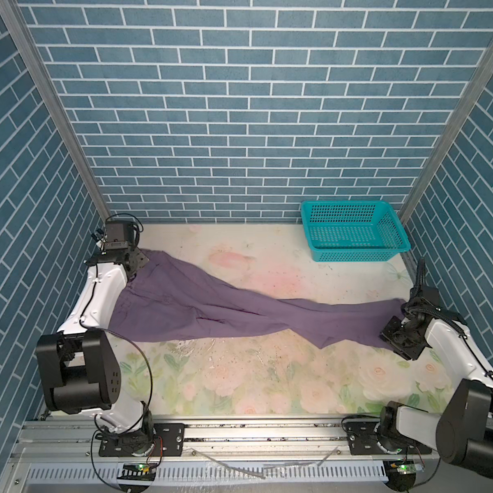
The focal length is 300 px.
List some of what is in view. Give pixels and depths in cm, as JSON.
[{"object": "teal plastic basket", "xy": [344, 230], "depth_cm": 121.7}]
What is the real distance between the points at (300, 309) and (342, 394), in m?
0.26
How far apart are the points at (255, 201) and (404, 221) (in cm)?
61.4
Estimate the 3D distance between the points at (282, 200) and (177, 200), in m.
0.41
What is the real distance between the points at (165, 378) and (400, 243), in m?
0.90
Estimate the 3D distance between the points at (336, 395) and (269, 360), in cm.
20.1
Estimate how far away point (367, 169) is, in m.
1.08
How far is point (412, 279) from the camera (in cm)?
109.8
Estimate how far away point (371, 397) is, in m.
0.83
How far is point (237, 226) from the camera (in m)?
1.24
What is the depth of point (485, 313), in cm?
83.0
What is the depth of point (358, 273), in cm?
110.0
